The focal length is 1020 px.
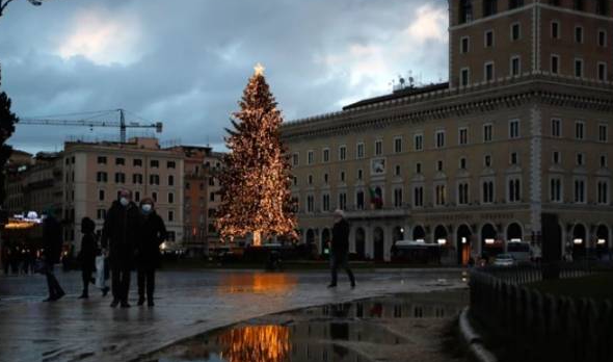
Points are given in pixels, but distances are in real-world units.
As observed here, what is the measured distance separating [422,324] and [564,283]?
74.6 inches

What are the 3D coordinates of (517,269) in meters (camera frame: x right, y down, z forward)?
(3.69, 1.55, 17.89)

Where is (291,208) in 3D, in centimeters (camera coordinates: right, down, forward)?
(-101, 184, 6800)

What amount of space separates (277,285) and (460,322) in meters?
14.3

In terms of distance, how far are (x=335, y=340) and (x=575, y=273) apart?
12840mm

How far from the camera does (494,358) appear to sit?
27.6 ft

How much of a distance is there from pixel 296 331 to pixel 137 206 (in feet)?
19.0

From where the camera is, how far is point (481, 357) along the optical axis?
340 inches

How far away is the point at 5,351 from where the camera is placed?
995 cm

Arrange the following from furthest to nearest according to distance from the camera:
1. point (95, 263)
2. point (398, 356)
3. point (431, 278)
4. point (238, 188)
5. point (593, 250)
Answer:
point (593, 250)
point (238, 188)
point (431, 278)
point (95, 263)
point (398, 356)

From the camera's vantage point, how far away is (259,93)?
67.4 metres

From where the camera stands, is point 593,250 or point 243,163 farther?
point 593,250

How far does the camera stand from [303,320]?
44.9 feet

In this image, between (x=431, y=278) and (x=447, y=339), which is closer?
(x=447, y=339)

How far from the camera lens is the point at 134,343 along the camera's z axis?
10.7 m

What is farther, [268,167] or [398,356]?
[268,167]

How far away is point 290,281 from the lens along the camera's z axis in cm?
2945

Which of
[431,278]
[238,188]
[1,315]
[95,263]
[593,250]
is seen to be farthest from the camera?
[593,250]

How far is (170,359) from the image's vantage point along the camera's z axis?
9482 millimetres

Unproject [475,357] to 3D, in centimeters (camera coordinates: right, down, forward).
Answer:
(149, 155, 902)

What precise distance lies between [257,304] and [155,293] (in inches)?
183

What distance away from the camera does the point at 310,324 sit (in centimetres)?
1318

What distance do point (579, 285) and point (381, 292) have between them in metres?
9.41
